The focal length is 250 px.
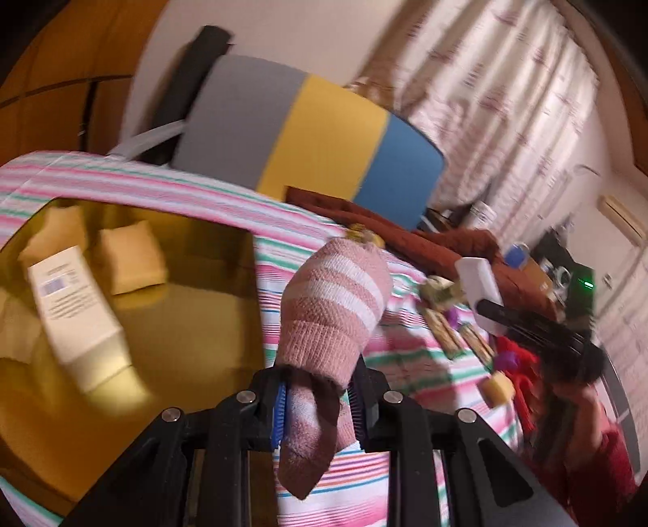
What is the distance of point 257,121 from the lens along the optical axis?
2.483ft

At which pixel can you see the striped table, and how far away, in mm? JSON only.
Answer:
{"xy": [401, 352], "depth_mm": 295}

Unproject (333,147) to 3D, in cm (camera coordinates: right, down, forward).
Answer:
(5.8, -51.9, 86.0)

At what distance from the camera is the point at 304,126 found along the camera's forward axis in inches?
31.49

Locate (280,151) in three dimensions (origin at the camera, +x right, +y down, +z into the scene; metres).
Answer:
(-0.142, -0.489, 0.834)

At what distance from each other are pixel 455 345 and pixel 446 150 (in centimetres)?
114.1

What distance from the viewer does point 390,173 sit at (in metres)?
0.955

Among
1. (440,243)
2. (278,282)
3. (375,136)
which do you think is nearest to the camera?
(278,282)

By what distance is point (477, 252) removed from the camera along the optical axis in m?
0.599

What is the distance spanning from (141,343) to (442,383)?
352mm

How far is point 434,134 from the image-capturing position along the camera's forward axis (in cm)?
96.4

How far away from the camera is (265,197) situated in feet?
1.474

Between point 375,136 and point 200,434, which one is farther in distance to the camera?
point 375,136

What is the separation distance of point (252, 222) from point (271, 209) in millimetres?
68

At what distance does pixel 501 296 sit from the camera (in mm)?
484

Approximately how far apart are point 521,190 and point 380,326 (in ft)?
5.367

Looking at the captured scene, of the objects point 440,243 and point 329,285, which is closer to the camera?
point 329,285

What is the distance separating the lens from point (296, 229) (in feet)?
1.343

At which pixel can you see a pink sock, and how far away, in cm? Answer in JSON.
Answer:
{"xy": [332, 300], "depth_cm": 9.6}

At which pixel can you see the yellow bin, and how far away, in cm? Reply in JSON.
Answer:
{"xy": [194, 307], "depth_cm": 21.8}
